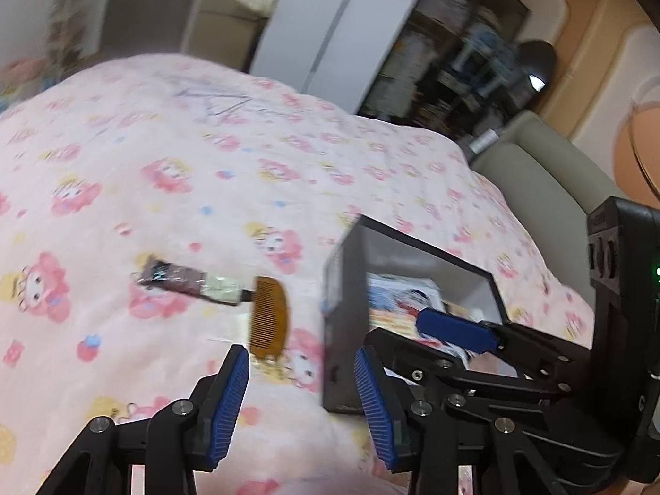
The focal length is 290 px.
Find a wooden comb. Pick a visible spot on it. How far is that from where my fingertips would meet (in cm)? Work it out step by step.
Where the fingertips would meet: pixel (298, 355), depth ≈ 13.1 cm
Wooden comb: pixel (268, 336), depth ≈ 33.1 cm
Forward = object depth − fingertip depth = 33.1 − 13.1 = 20.0 cm
Right of the fingertips ≈ -3.4 cm
Down from the fingertips ≈ 3.1 cm
Distance = √(forward² + right² + down²) = √(20.0² + (-3.4)² + 3.1²) = 20.5 cm
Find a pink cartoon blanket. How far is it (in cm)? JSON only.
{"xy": [210, 167], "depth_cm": 47.8}
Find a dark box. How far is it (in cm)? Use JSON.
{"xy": [373, 246], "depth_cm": 41.1}
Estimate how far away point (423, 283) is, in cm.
42.0
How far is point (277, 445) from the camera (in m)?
0.252
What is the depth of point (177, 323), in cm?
29.6
